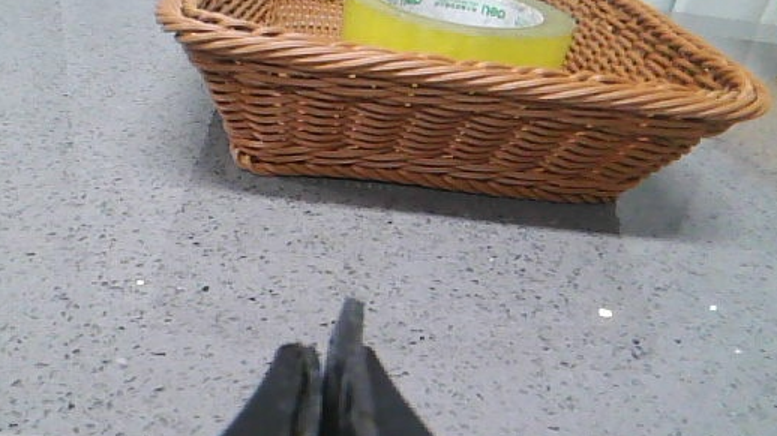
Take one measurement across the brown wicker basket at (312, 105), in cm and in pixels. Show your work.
Physical size ≈ 22.5 cm
Opposite edges: (175, 32), (760, 86)
Size in pixels = √((760 - 175)² + (86 - 32)²) = 587 px
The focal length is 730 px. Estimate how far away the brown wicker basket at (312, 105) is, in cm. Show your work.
Depth = focal length × physical size / size in pixels = 730 × 22.5 / 587 = 28.0 cm
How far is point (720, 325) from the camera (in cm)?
26.1
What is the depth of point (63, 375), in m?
0.200
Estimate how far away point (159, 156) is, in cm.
32.2
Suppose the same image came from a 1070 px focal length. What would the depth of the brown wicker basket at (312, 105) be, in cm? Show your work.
Depth = focal length × physical size / size in pixels = 1070 × 22.5 / 587 = 41.0 cm
